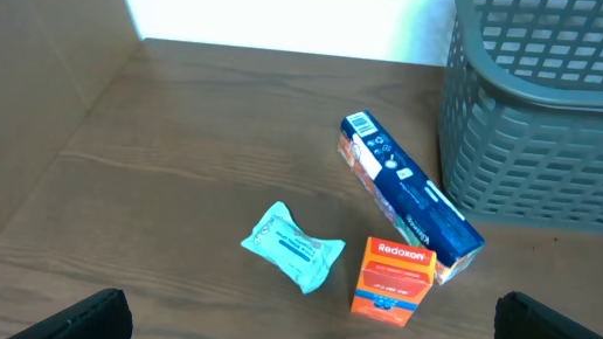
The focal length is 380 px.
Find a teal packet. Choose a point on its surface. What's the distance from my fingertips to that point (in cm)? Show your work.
Where the fingertips would meet: at (307, 310), depth ≈ 9.5 cm
Teal packet: at (304, 254), depth ≈ 48.7 cm
Forward = object depth − fingertip depth = 48.7 − 9.5 = 39.2 cm
Right of the fingertips ≈ -0.8 cm
Down from the fingertips ≈ 6.6 cm
Distance = √(forward² + right² + down²) = √(39.2² + (-0.8)² + 6.6²) = 39.8 cm
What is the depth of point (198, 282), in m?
0.508
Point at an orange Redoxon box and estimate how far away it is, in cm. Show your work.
Position in the image: (397, 269)
Opposite edges: (360, 274), (427, 290)
Span in pixels = √((427 − 360)² + (290 − 274)²) = 69 px
Actual span ≈ 6.6 cm
Distance from the camera = focal length × actual span ÷ span in pixels = 380 × 6.6 ÷ 69 = 36.3 cm
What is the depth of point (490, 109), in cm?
37.7
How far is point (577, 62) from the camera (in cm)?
57.3
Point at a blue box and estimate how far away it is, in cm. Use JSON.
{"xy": [431, 225], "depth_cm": 47.1}
